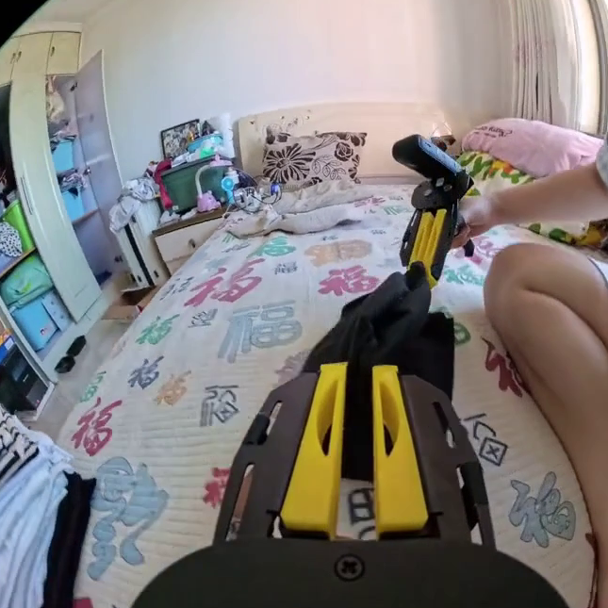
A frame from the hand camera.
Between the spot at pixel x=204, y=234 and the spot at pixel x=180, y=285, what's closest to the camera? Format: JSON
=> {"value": "spot at pixel x=180, y=285"}
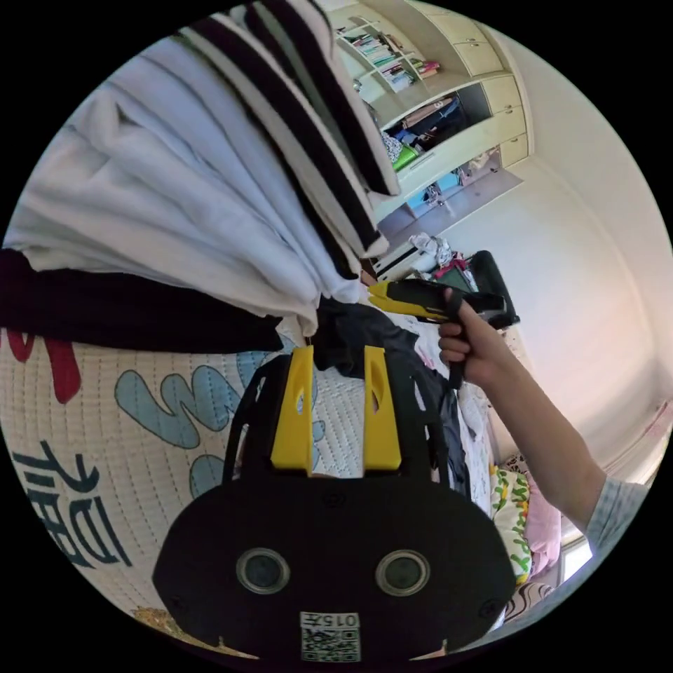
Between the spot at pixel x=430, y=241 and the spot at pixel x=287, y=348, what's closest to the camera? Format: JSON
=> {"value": "spot at pixel x=287, y=348"}
